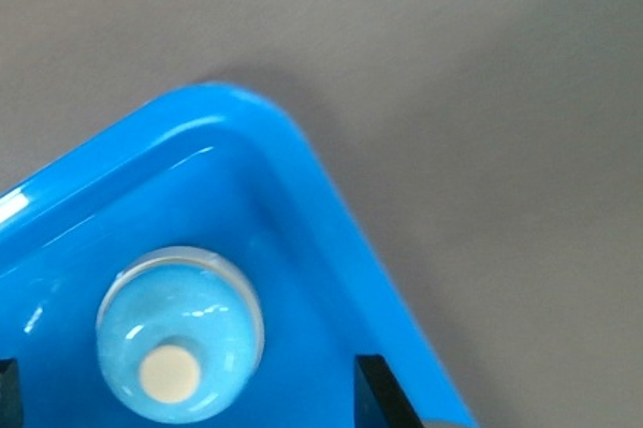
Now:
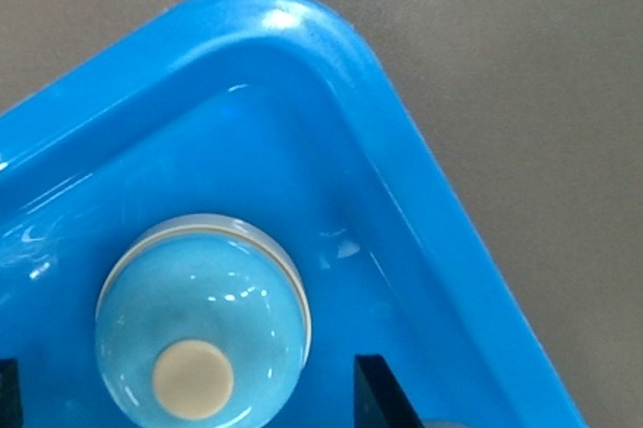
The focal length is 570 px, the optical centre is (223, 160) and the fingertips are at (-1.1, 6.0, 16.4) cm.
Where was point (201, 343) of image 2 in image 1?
[175, 347]
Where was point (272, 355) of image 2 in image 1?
[230, 355]
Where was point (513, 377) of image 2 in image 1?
[405, 362]
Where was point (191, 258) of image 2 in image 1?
[168, 284]
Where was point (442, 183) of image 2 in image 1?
[353, 226]
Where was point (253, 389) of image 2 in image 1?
[216, 379]
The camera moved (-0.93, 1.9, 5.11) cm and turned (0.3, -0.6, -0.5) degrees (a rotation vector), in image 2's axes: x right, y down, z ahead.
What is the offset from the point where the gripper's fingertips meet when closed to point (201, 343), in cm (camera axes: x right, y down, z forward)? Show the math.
In image 1: (175, 347)
Lens distortion: small
With the camera's turn undone = (175, 347) rotated by (-0.3, 0.6, 0.5) degrees = (179, 350)
Shift in x = 179 - 201 = -22 px
Pixels from centre = 179 - 223 = -44 px
Depth = (focal length · move right - pixels from centre · move ahead) / shift = (570 · (-0.93) - (-44) · 5.11) / (-22) = (-530.1 - (-224.84)) / (-22) = -305.26 / (-22) = 13.9 cm
Right of the camera = (x - centre x) · depth / focal length = (201 - 223) · 13.9 / 570 = -0.5 cm
Down from the camera = (y - centre y) · depth / focal length = (343 - 160) · 13.9 / 570 = 4.5 cm
From the fingertips = (right, down, depth) - fingertips = (-0.5, 4.5, 13.9) - (-1.1, 6.0, 16.4) = (0.6, -1.5, -2.5) cm
Between the fingers? maybe
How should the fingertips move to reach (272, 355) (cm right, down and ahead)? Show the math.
In image 1: (230, 355)
Lens distortion: small
With the camera's turn undone = (230, 355) rotated by (-0.3, 0.6, 0.5) degrees = (234, 358)
Shift in x = 234 - 272 = -38 px
Pixels from centre = 234 - 223 = 11 px
Depth = (focal length · move right - pixels from centre · move ahead) / shift = (570 · (-0.93) - 11 · 5.11) / (-38) = (-530.1 - 56.21) / (-38) = -586.31 / (-38) = 15.4 cm
Right of the camera = (x - centre x) · depth / focal length = (272 - 223) · 15.4 / 570 = 1.3 cm
Down from the camera = (y - centre y) · depth / focal length = (355 - 160) · 15.4 / 570 = 5.3 cm
From the fingertips = (right, down, depth) - fingertips = (1.3, 5.3, 15.4) - (-1.1, 6.0, 16.4) = (2.4, -0.7, -1.0) cm
Between the fingers? maybe
